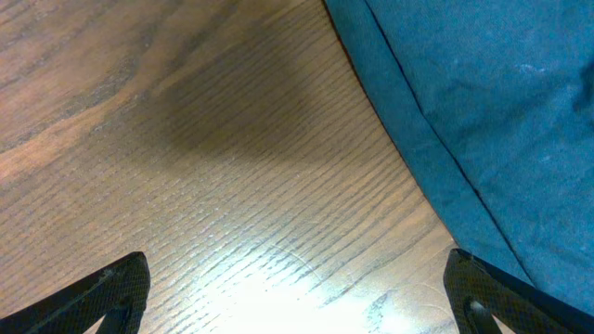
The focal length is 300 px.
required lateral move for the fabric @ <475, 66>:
right
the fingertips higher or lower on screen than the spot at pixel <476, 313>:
higher
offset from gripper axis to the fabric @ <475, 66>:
0.109 metres to the right, then 0.051 metres up
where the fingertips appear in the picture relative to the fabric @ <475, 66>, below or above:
below
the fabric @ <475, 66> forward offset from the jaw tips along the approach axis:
0.119 metres
